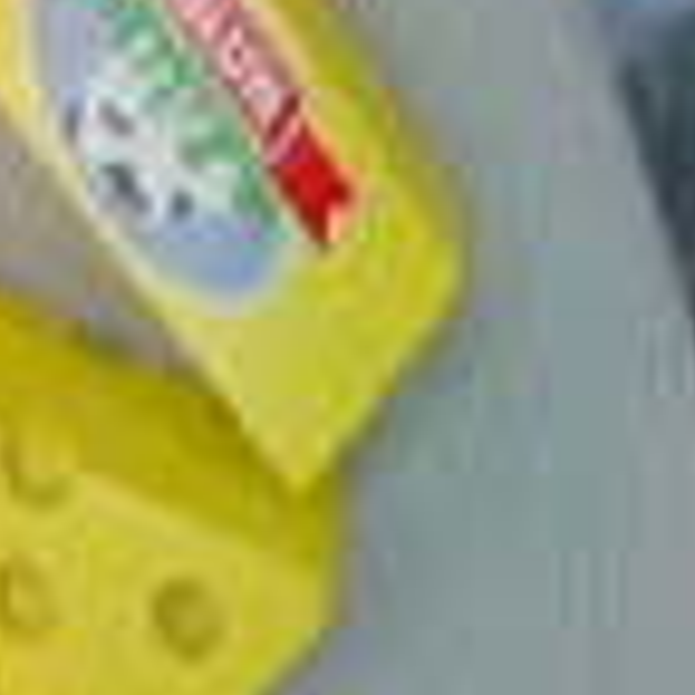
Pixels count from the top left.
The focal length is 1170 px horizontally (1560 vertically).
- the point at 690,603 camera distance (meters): 0.185
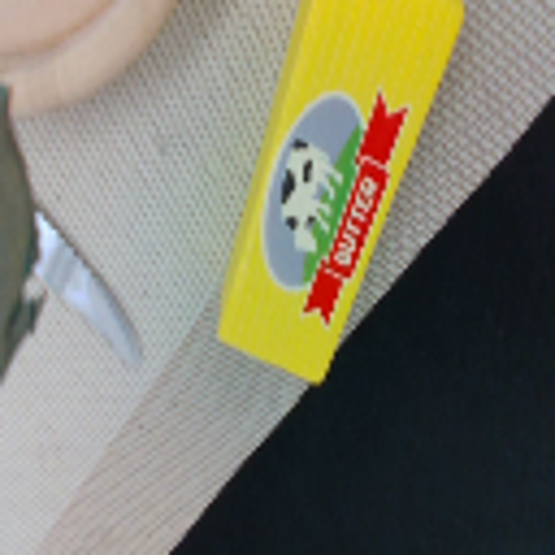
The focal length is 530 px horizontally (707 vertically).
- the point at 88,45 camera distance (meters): 0.146
